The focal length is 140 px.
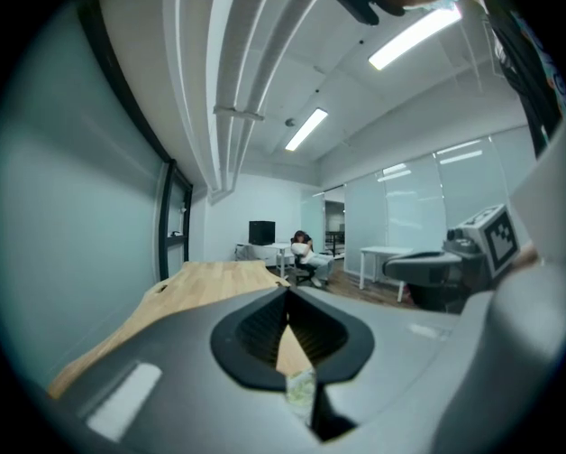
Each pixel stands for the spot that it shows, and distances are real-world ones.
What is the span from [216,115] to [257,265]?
1404 mm

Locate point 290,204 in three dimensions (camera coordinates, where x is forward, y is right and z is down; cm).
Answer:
(408.6, 23.4, -68.8)

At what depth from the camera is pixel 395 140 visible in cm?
210.5

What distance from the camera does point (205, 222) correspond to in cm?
225.5

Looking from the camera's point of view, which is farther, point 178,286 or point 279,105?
point 279,105

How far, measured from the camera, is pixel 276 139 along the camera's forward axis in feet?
11.096

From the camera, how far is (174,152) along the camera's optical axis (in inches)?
41.03

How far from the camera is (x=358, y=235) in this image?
3.161 m

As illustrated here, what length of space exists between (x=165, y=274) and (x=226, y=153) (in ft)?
5.324

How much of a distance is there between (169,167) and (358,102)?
3467mm

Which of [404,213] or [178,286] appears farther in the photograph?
[404,213]

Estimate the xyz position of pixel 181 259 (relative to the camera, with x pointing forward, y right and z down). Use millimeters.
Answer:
(1956, -1692, 559)

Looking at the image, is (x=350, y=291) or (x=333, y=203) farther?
(x=333, y=203)

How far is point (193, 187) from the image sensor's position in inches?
83.62

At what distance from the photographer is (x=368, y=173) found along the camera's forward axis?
2864 mm

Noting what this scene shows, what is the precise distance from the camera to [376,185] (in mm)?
2699

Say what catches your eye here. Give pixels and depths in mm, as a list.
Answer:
- person [305,256]: 2600 mm
- dark monitor [261,231]: 2764 mm

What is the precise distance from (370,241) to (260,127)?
3.793 metres
